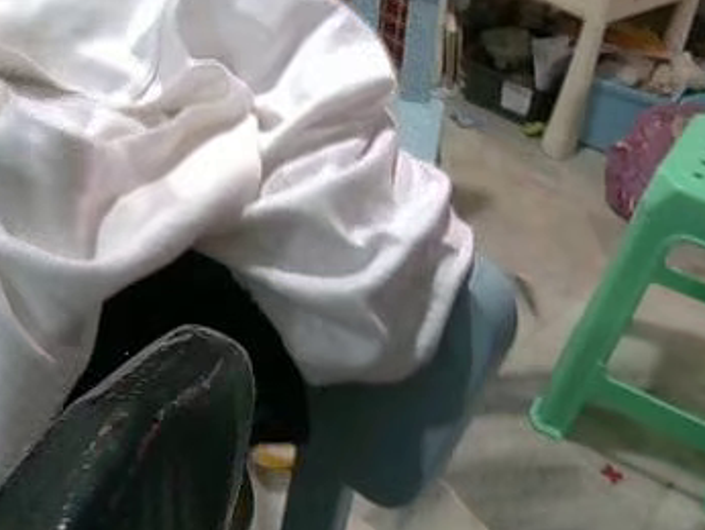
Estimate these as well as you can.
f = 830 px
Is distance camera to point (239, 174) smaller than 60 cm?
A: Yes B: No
A
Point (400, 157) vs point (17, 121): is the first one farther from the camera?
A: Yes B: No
A
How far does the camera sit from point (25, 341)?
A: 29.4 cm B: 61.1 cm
A
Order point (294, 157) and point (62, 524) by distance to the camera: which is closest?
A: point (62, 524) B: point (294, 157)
A
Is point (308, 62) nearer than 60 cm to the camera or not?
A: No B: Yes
B
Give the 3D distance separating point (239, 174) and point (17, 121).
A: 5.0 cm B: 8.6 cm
B
